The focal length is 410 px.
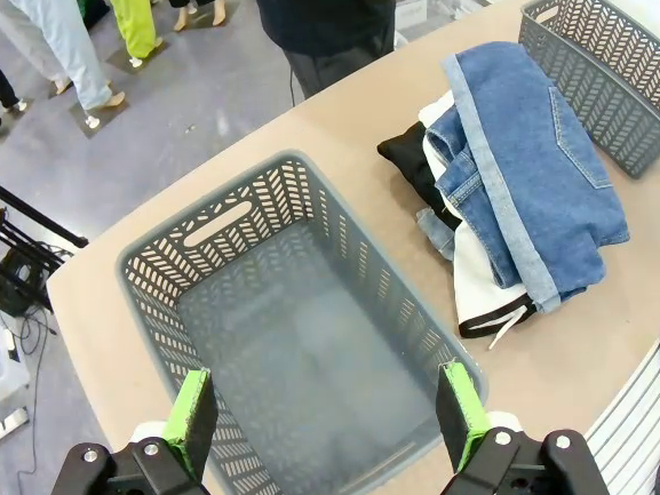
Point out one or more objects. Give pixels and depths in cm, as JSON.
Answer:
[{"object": "denim", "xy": [534, 162], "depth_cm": 38.2}]

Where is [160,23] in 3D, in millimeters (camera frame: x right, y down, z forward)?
(-1072, -1438, 2219)

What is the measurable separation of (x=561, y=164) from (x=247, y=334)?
391mm

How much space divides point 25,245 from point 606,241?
1412 mm

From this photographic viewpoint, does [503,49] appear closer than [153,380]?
Yes

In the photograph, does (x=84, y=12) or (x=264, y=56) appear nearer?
(x=264, y=56)

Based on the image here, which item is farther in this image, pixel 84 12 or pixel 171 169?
pixel 84 12

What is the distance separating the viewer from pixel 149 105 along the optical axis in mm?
1882

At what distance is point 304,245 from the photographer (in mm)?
500

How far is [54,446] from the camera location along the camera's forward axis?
3.949 ft

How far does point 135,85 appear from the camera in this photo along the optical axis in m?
1.97

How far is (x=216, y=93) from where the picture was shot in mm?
1861

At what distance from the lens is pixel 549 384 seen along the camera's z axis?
407 millimetres

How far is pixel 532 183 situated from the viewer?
1.241 feet

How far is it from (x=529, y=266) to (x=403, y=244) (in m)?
0.17

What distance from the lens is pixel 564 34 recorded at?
0.63m

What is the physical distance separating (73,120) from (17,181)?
468 millimetres

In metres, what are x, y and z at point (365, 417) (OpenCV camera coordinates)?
(0.038, 0.180, 0.410)
